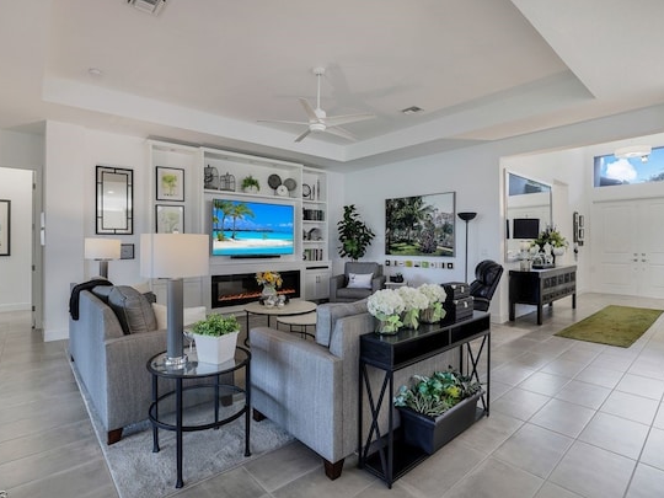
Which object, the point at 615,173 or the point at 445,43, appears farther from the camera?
the point at 615,173

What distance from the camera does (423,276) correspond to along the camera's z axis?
6.70 metres

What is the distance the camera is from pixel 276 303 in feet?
14.5

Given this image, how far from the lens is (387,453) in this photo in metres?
2.08

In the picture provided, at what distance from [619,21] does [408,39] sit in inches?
58.1

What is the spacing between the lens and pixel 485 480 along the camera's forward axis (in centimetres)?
202

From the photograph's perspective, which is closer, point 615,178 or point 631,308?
point 631,308

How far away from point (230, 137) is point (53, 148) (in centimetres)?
221

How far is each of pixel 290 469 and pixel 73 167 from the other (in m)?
4.67

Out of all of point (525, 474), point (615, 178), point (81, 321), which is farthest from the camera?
point (615, 178)

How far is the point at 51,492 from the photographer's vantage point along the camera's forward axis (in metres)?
1.81

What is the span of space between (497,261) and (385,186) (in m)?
2.54

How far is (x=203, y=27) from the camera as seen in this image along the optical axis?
3.02m

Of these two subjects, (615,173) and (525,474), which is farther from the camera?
(615,173)

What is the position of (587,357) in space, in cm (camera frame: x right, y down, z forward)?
(282, 120, 423)

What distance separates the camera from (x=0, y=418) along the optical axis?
2.54 meters

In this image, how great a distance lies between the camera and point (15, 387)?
10.0 feet

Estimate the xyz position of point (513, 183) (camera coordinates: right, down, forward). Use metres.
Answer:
(2.93, -1.06, 6.15)

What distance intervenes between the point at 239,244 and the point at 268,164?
5.32 ft

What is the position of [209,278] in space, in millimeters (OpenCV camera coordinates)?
(-1943, 466, 5774)

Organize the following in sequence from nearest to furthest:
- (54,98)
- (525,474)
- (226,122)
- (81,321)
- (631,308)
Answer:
(525,474), (81,321), (54,98), (226,122), (631,308)

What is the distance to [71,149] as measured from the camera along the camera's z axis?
464 centimetres

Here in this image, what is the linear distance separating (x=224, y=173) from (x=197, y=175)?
0.70 metres
